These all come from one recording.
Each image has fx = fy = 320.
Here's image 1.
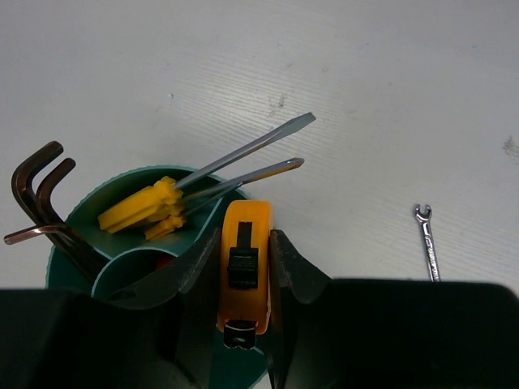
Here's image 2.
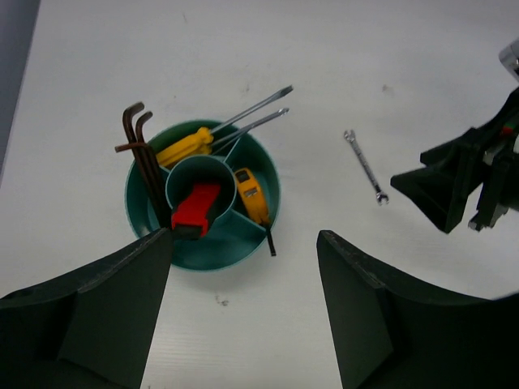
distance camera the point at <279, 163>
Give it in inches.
16.1
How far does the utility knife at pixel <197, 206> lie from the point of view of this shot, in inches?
10.0
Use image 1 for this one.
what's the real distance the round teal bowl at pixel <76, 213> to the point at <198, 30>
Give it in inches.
7.4
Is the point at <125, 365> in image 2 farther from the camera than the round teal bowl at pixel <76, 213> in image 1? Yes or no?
No.
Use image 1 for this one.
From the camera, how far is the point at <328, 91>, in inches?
10.5
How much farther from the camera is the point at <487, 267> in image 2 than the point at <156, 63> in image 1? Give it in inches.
5.0
